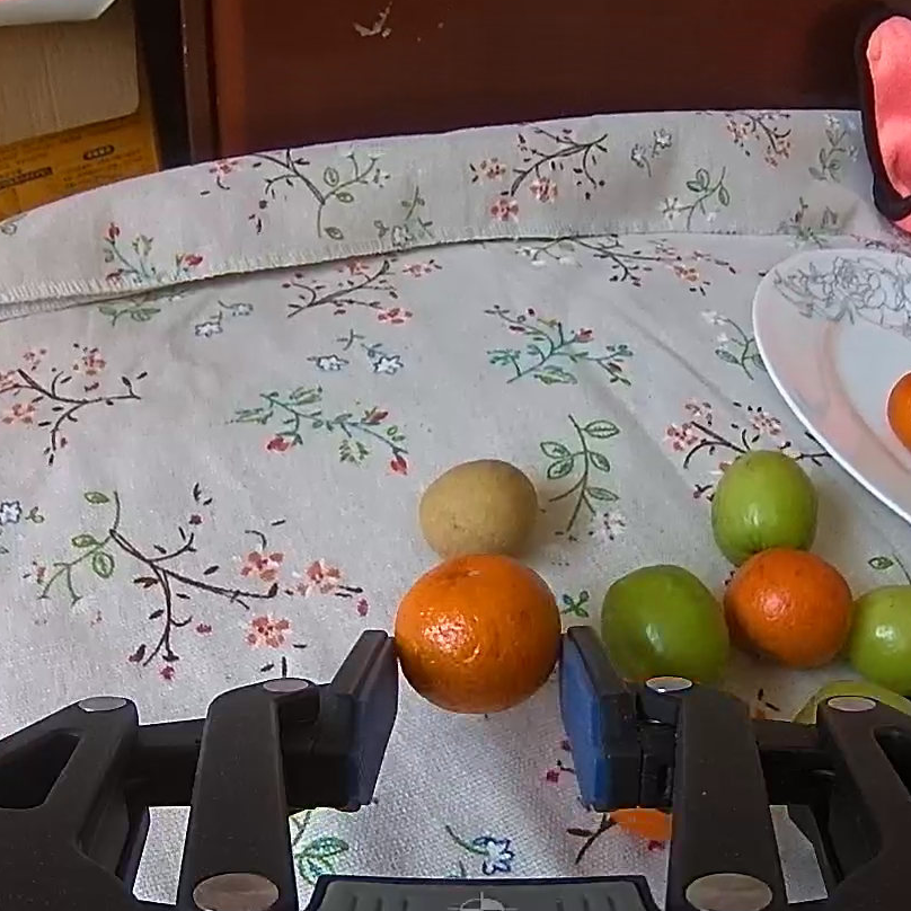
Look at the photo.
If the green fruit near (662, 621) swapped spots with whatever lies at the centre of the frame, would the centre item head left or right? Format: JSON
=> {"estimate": "right"}
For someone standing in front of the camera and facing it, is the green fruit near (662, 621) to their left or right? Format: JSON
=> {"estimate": "left"}
